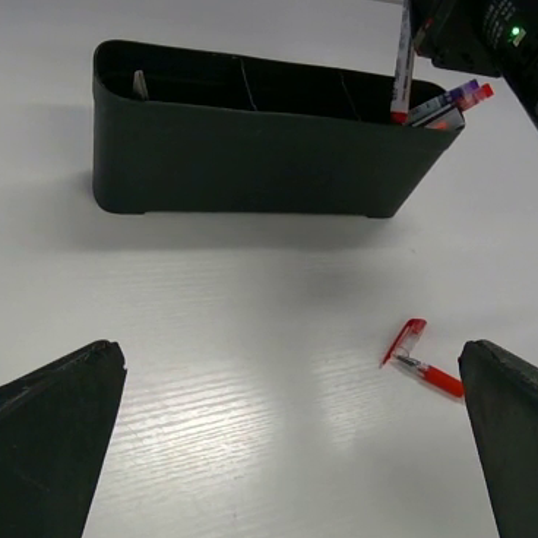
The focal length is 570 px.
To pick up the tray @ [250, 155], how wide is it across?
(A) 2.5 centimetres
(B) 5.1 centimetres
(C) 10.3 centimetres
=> (C) 10.3 centimetres
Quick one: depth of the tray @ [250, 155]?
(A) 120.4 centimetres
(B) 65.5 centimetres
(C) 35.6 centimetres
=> (C) 35.6 centimetres
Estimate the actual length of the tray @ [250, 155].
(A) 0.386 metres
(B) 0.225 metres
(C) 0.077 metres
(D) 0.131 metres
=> (B) 0.225 metres
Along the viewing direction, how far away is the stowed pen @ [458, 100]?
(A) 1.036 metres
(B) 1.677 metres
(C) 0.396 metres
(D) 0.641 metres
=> (C) 0.396 metres
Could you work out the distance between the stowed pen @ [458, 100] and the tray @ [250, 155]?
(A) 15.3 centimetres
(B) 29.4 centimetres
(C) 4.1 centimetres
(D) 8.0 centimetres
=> (A) 15.3 centimetres
